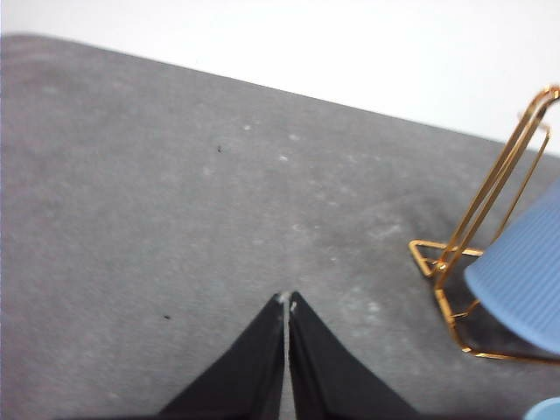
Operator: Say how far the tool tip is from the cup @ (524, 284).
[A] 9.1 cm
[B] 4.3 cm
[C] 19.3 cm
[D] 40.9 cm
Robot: C
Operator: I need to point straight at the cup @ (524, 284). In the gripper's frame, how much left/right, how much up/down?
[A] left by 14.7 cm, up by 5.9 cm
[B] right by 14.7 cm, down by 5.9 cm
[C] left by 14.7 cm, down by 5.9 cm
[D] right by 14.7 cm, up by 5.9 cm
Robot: B
